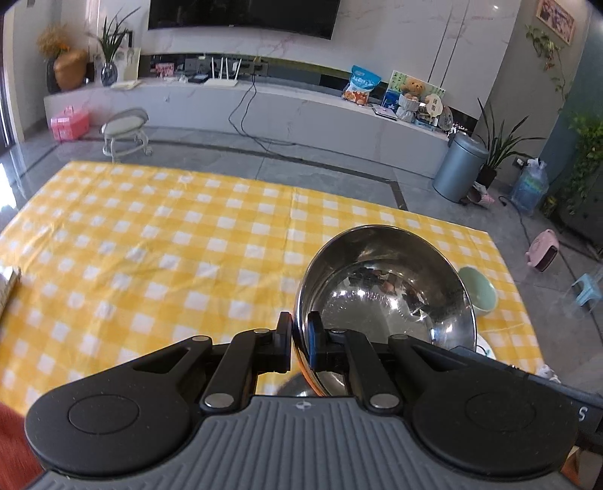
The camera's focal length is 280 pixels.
**Question:** Where along the depth axis is the point at (238, 107), counting from the camera? (in m)
**Answer:** 1.50

**Question:** What's the spatial distance between the point at (233, 169) and the point at (222, 130)? (in m)
**Answer:** 0.45

**Question:** Estimate, in the real 3D scene, the distance from the point at (434, 139) to the point at (144, 336). (in m)
**Answer:** 1.80

